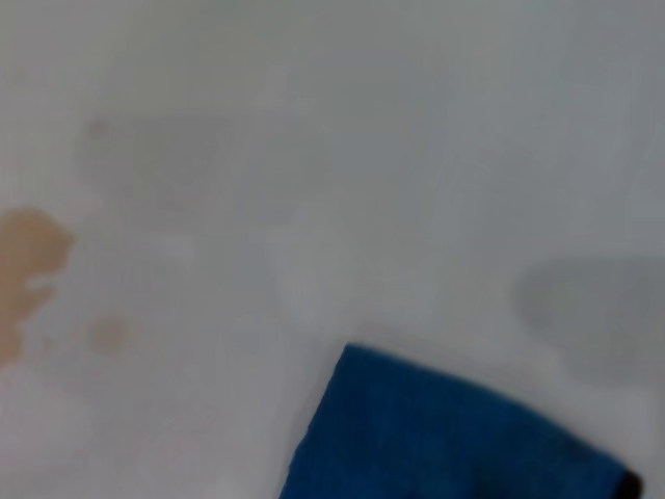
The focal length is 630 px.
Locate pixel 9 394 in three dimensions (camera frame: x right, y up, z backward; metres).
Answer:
(-0.137, -0.060, -0.264)

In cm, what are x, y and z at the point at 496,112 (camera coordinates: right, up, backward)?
(7.3, 6.5, -29.6)

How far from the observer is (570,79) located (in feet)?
0.98

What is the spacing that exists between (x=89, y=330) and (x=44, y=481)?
0.203ft

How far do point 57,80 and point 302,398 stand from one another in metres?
0.20

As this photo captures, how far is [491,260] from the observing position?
10.86 inches

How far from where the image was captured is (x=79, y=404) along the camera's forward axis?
26.3 cm

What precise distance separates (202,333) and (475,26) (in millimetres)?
195

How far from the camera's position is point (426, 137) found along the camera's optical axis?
0.29 metres

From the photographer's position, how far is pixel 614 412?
0.25 m

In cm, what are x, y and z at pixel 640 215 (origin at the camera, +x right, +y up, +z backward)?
(13.3, 1.6, -28.0)

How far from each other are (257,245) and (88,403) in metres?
0.10

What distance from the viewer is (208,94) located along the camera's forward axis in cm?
30.1

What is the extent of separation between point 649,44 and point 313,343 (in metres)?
0.21

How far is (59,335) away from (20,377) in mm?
23

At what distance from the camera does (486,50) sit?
305mm

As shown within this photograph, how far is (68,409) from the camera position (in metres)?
0.26

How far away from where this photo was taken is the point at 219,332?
0.886 ft
